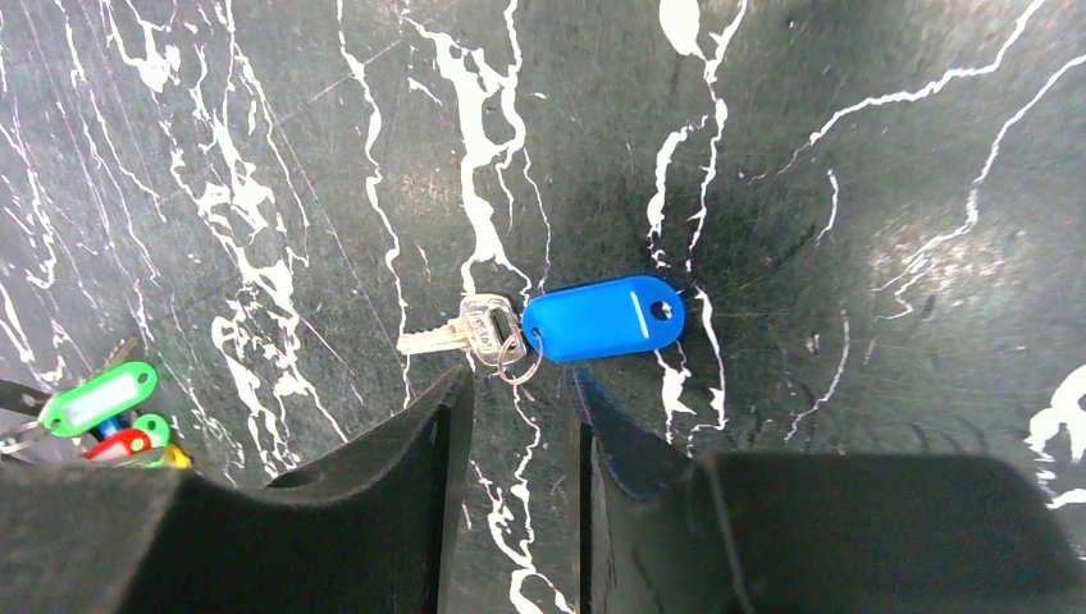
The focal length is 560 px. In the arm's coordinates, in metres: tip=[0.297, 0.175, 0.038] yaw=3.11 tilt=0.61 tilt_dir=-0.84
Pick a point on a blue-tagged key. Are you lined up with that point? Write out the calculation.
Blue-tagged key: pixel (599, 319)
Where the gripper would land if lowered straight down: (543, 347)
Error right in the picture ≈ 0.017 m
Error up in the picture ≈ 0.014 m
Picture right, in the arm's axes = (cos(yaw), sin(yaw)) = (cos(3.11), sin(3.11)) = (-1.000, 0.032)
Picture up, in the arm's axes = (-sin(yaw), cos(yaw)) = (-0.032, -1.000)
Move = error right · picture right + error up · picture up = 0.017 · (-1.000, 0.032) + 0.014 · (-0.032, -1.000) = (-0.017, -0.013) m
New position = tip + move = (0.297, 0.175) + (-0.017, -0.013) = (0.280, 0.162) m
Distance to move = √((-0.017)² + (-0.013)²) = 0.021 m
Lined up (within 0.02 m)? 0.021 ≥ 0.02, so no
